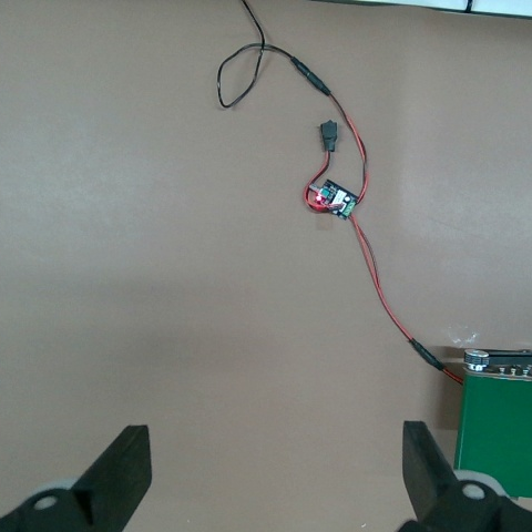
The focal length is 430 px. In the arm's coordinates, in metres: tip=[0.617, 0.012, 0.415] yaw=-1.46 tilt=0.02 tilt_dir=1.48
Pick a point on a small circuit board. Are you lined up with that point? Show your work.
Small circuit board: at (330, 194)
Where the gripper would land: (306, 290)
Gap right in the image ~ 0.035 m
Gap up in the image ~ 0.127 m
Image right, in the arm's axes = (cos(yaw), sin(yaw)) = (cos(-1.46), sin(-1.46)) = (0.111, -0.994)
Image up, in the arm's axes = (-sin(yaw), cos(yaw)) = (0.994, 0.111)
Move = gap right * image right + gap up * image up = 0.035 * (0.111, -0.994) + 0.127 * (0.994, 0.111) = (0.130, -0.021) m
New position = tip + move = (0.617, 0.012) + (0.130, -0.021) = (0.747, -0.009) m
Distance to move = sqrt(0.130**2 + (-0.021)**2) = 0.132 m
Lined up (within 0.02 m)? 0.132 >= 0.02, so no
